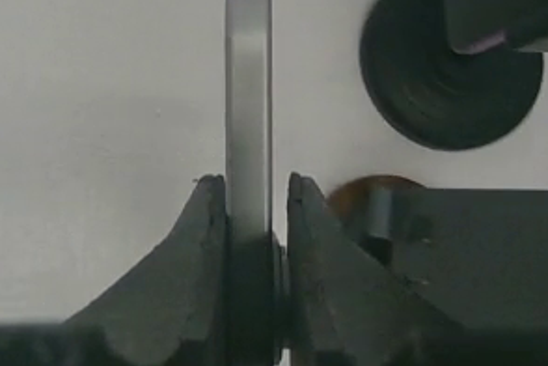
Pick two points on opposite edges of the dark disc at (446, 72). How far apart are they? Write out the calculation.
Actual size ~ 10.7 cm
Endpoints: (373, 8), (510, 129)
Apparent size = sqrt((510 - 373)**2 + (129 - 8)**2) = 183 px
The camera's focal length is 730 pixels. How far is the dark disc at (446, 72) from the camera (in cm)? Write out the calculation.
Distance from the camera = focal length * actual size / apparent size = 730 * 10.7 / 183 = 42.7 cm
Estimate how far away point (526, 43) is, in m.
0.259
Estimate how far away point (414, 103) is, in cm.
41.6
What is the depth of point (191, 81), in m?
0.409
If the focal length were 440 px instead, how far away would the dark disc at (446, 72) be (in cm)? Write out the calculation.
Distance from the camera = focal length * actual size / apparent size = 440 * 10.7 / 183 = 25.7 cm
